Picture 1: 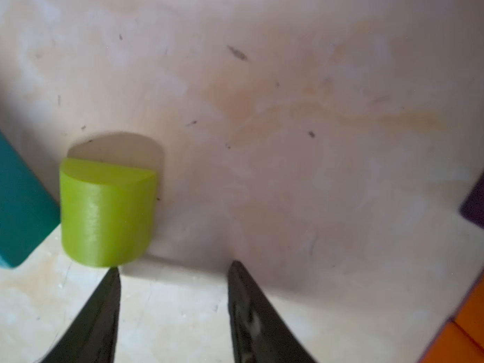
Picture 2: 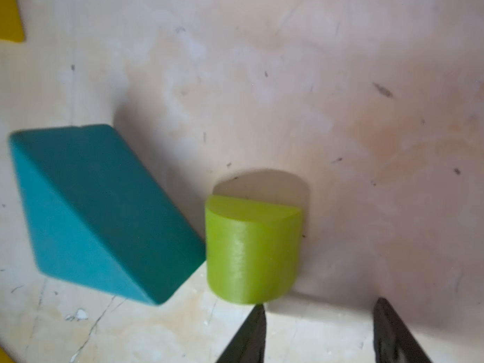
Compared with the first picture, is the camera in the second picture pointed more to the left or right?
Left.
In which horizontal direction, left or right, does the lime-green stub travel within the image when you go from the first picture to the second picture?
Right.
